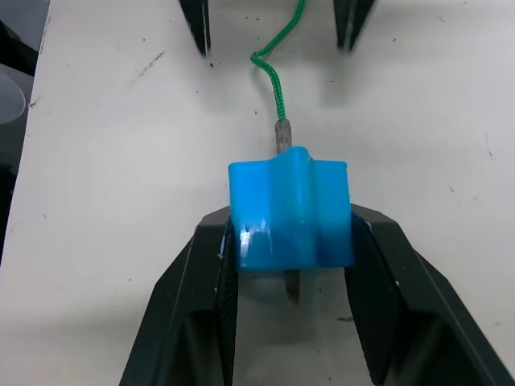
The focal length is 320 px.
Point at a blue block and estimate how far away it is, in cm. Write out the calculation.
Location: (290, 203)
Edges: (230, 212), (349, 205)
Size in pixels = √((349 - 230)² + (212 - 205)²) = 119 px
Physical size ≈ 3.1 cm
Depth = focal length × physical size / size in pixels = 320 × 3.1 / 119 = 8.3 cm
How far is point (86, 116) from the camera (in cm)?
11.3
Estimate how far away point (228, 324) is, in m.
0.07
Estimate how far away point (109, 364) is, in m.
0.09
